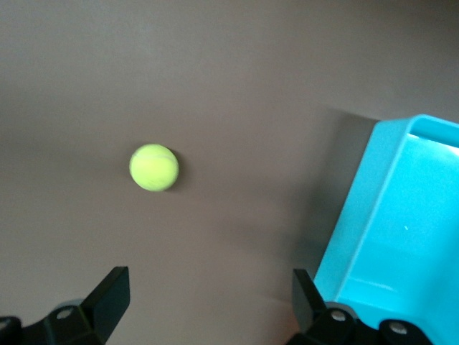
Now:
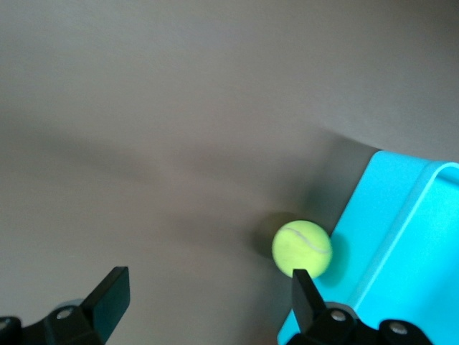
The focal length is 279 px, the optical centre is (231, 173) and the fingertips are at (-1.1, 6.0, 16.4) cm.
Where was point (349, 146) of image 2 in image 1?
[354, 121]
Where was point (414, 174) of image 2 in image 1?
[397, 137]
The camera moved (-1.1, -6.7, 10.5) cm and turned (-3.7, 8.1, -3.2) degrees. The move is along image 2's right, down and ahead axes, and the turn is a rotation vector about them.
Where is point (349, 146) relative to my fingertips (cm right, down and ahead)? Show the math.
Same point in image 1: (354, 121)
Lens distortion: small
With the camera's turn undone = (354, 121) rotated by (3.7, -8.1, 3.2) degrees = (314, 111)
Shift in x = 314 − 349 = -35 px
Pixels from centre = 314 − 231 = 83 px
Depth = (focal length × move right − pixels from centre × move ahead) ÷ shift = (279 × (-1.1) − 83 × 10.5) ÷ (-35) = (-306.9 − 871.5) ÷ (-35) = -1178.4 ÷ (-35) = 33.7 cm
Right of the camera ≈ 14.4 cm
Down from the camera ≈ -3.3 cm
Offset = (right, down, depth) − fingertips = (14.4, -3.3, 33.7) − (-1.1, 6.0, 16.4) = (15.5, -9.3, 17.3) cm
Is that point where the fingertips would close? no
